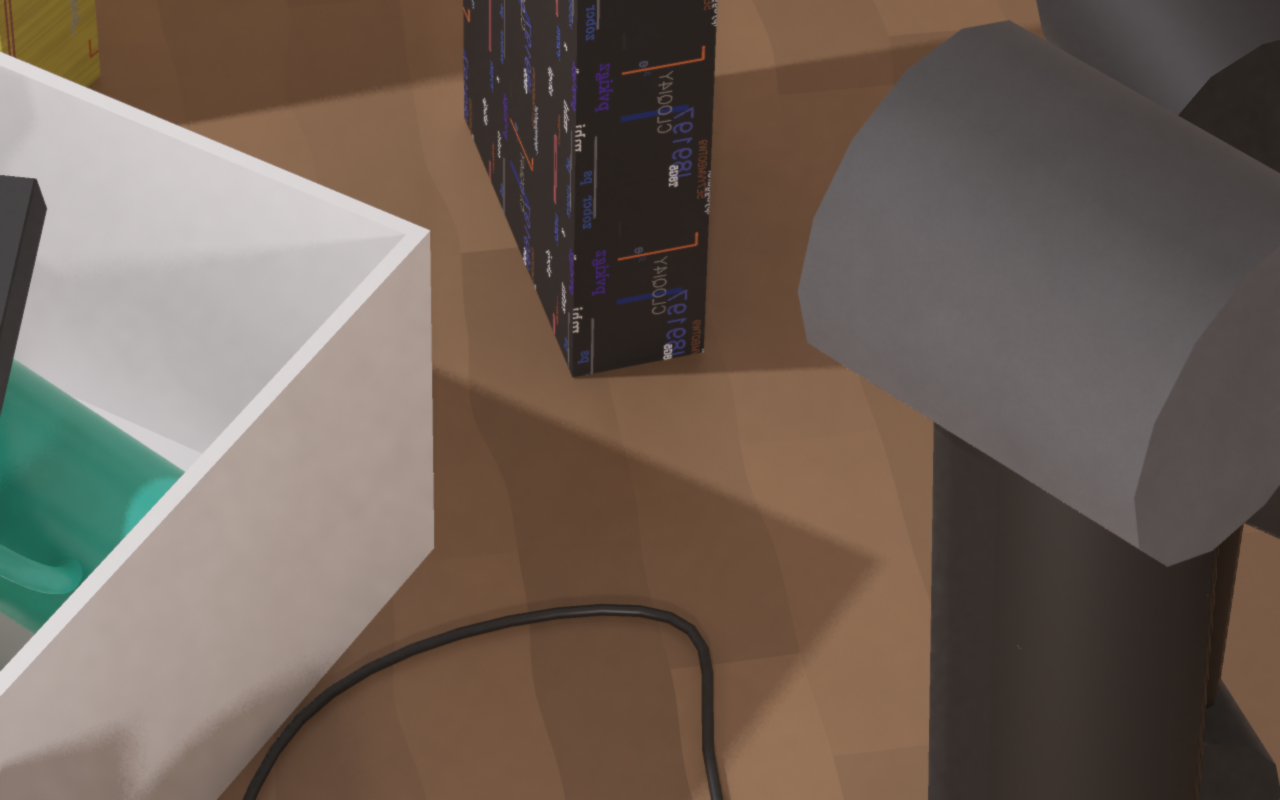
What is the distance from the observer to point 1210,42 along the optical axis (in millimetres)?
1481

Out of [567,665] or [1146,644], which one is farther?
[567,665]

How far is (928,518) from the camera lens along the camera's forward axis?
200.4cm

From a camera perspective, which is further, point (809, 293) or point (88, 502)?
point (88, 502)

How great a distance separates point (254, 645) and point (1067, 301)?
2.674 ft

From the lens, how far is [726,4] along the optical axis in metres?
2.231

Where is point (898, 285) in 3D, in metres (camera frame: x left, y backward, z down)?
(-0.058, -1.120, -0.026)

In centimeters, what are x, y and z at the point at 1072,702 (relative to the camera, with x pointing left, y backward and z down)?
(-10.3, -119.9, 7.2)

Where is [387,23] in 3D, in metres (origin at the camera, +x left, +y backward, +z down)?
(0.112, -2.217, -0.167)

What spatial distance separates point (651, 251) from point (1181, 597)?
33.53 inches

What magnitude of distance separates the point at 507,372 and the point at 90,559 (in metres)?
0.275

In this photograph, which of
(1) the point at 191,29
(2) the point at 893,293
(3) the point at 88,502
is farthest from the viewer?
(1) the point at 191,29

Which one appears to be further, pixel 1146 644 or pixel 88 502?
pixel 88 502

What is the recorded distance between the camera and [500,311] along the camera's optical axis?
2.085 m

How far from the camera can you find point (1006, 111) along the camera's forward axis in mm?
1120

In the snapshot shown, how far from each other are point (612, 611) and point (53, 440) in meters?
0.242

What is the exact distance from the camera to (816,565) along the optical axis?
78.11 inches

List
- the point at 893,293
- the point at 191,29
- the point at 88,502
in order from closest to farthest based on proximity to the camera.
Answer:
the point at 893,293
the point at 88,502
the point at 191,29

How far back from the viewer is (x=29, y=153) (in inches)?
76.99

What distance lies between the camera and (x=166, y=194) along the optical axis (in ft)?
6.321

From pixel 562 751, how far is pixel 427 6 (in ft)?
1.462

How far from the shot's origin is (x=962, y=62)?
1131 mm

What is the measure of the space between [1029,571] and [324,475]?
0.729 meters
